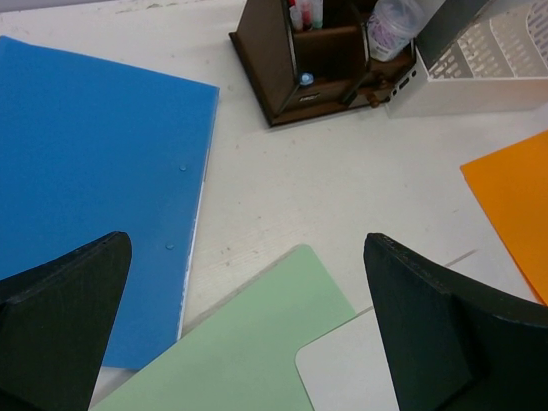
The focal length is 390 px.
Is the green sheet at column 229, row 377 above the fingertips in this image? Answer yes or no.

No

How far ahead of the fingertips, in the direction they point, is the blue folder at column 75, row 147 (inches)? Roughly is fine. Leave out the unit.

8

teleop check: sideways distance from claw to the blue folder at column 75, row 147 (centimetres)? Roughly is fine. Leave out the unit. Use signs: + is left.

+19

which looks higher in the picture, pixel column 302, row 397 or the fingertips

The fingertips

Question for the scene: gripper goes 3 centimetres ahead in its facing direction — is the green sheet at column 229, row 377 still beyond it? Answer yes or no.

No

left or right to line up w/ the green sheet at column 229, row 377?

left

